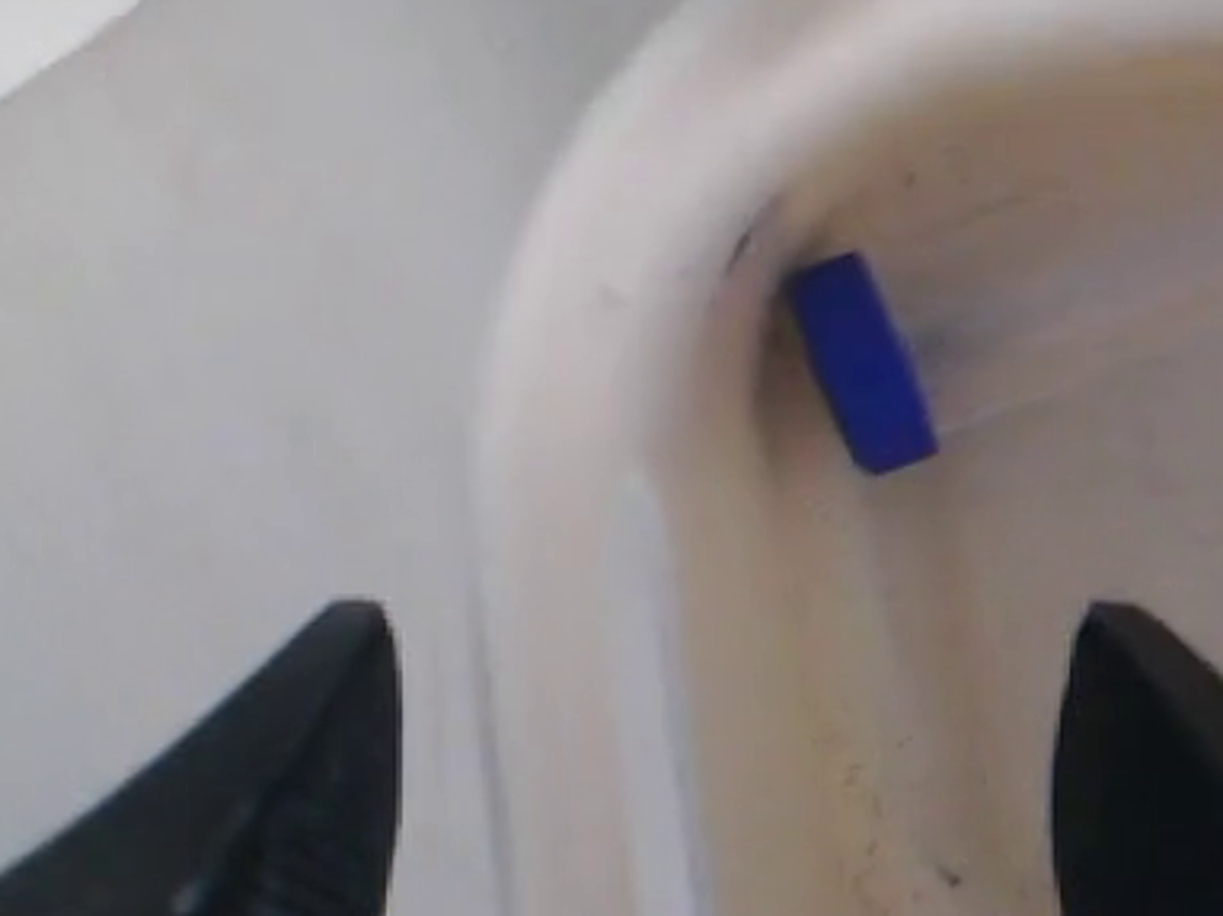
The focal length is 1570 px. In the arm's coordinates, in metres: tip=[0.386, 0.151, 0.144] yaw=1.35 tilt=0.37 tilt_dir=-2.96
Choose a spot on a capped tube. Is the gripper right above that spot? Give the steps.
Capped tube: pixel (863, 362)
Spot straight below the gripper: (854, 480)
Offset right in the image ≈ 0.002 m
Offset up in the image ≈ 0.021 m
Image right, in the arm's axes = (cos(yaw), sin(yaw)) = (cos(1.35), sin(1.35)) = (0.219, 0.976)
Image up, in the arm's axes = (-sin(yaw), cos(yaw)) = (-0.976, 0.219)
Move = offset right · image right + offset up · image up = 0.002 · (0.219, 0.976) + 0.021 · (-0.976, 0.219) = (-0.020, 0.007) m
Goal = tip + move = (0.386, 0.151) + (-0.020, 0.007) = (0.366, 0.158) m
Distance to move = √((-0.020)² + 0.007²) = 0.021 m
Lined up (within 0.02 m)? 0.021 ≥ 0.02, so no
